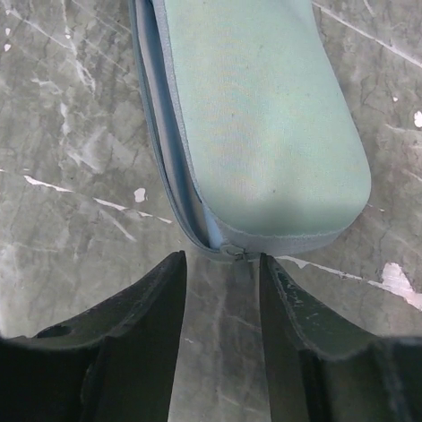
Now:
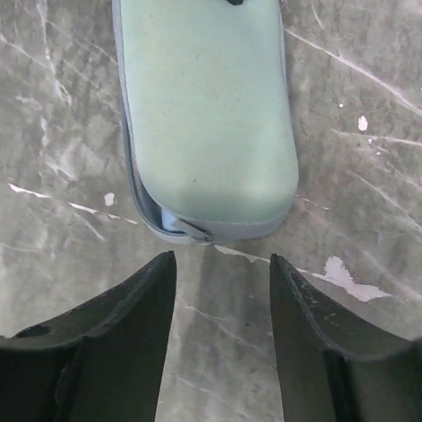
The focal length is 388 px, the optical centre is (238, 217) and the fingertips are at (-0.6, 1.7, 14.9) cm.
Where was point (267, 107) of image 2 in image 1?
[335, 103]
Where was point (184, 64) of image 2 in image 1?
[247, 56]
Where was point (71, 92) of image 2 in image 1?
[95, 76]
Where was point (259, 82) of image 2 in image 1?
[324, 76]
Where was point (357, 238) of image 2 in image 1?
[417, 243]
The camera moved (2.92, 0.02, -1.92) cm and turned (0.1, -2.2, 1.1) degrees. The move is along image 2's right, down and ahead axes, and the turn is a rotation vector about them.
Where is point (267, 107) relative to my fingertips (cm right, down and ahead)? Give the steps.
Same point in image 1: (335, 103)
Lens distortion: small
With the camera's turn undone = (335, 103) rotated by (-0.1, 2.2, -1.1) degrees = (349, 101)
Disparity in x = 349 − 267 = 82 px
Pixels from centre = 349 − 238 = 111 px
Depth = (focal length × move right − pixels from centre × move ahead) / disparity = (388 × 2.92 − 111 × (-1.92)) / 82 = (1132.96 − (-213.12)) / 82 = 1346.08 / 82 = 16.4 cm
Right of the camera = (x − centre x) × depth / focal length = (267 − 238) × 16.4 / 388 = 1.2 cm
Down from the camera = (y − centre y) × depth / focal length = (107 − 217) × 16.4 / 388 = -4.6 cm
Offset = (right, down, depth) − fingertips = (1.2, -4.6, 16.4) − (-0.6, 1.7, 14.9) = (1.8, -6.3, 1.5) cm
Would closing now pinch that exact spot? no
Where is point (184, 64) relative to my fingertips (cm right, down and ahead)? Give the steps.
Same point in image 1: (247, 56)
Lens distortion: small
With the camera's turn undone = (247, 56) rotated by (-0.1, 2.2, -1.1) degrees = (259, 56)
Disparity in x = 259 − 184 = 75 px
Pixels from centre = 259 − 238 = 21 px
Depth = (focal length × move right − pixels from centre × move ahead) / disparity = (388 × 2.92 − 21 × (-1.92)) / 75 = (1132.96 − (-40.32)) / 75 = 1173.28 / 75 = 15.6 cm
Right of the camera = (x − centre x) × depth / focal length = (184 − 238) × 15.6 / 388 = -2.2 cm
Down from the camera = (y − centre y) × depth / focal length = (64 − 217) × 15.6 / 388 = -6.2 cm
Offset = (right, down, depth) − fingertips = (-2.2, -6.2, 15.6) − (-0.6, 1.7, 14.9) = (-1.6, -7.9, 0.7) cm
Would closing now pinch that exact spot? no
